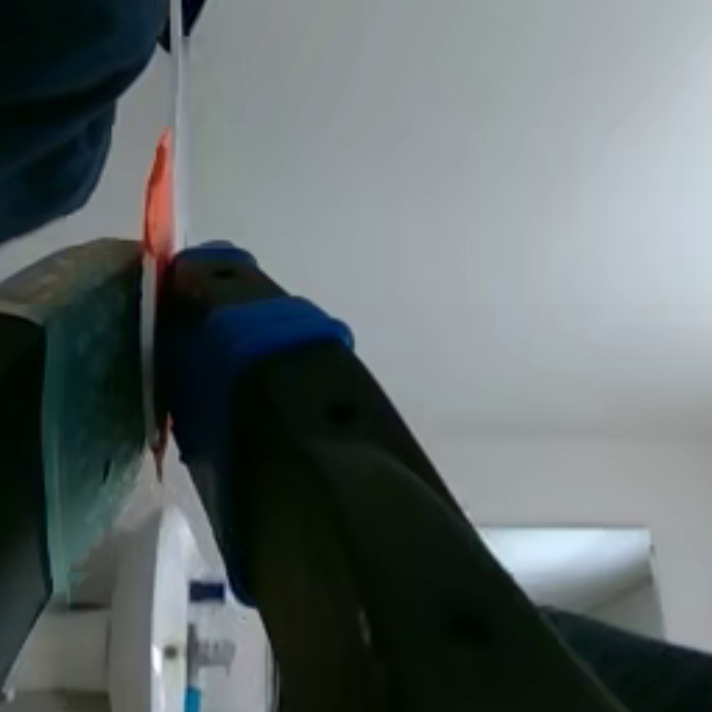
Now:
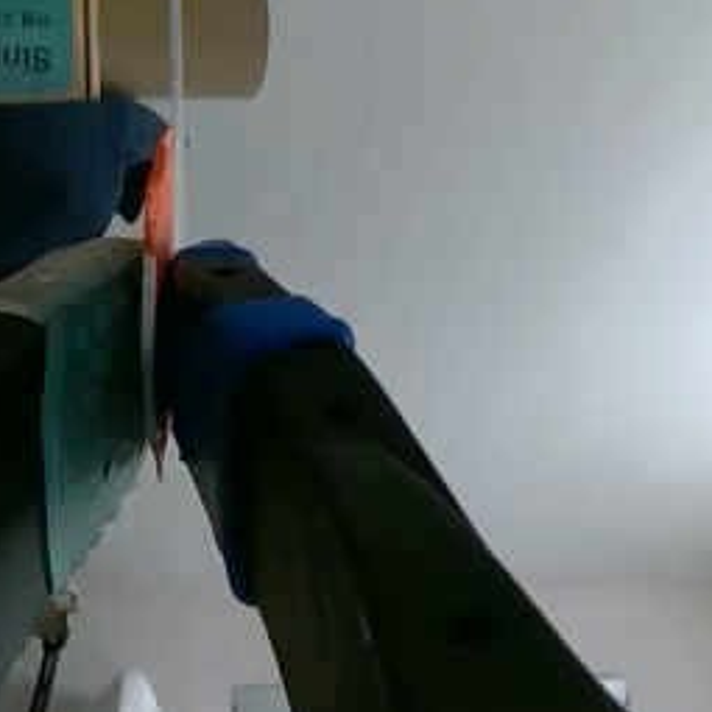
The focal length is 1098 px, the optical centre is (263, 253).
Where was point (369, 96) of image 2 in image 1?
out of view
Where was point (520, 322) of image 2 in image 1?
[566, 175]
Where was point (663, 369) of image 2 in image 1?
[709, 227]
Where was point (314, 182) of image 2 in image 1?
[360, 26]
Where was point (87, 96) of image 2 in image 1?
out of view
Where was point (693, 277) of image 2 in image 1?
out of view
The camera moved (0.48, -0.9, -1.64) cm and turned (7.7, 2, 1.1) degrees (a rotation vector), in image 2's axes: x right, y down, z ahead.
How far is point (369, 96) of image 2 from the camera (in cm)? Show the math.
Match in image 1: out of view, so can't triangulate
Depth by eye ≈ 127.2 cm
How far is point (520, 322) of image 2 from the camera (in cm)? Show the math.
Match in image 1: (566, 175)
Lens distortion: small
Without the rotation = (566, 175) rotated by (-7.7, -2, -1.1) degrees = (525, 317)
Parallax in x = 525 - 520 = 5 px, too small to triangulate
Depth by eye ≈ 165.2 cm
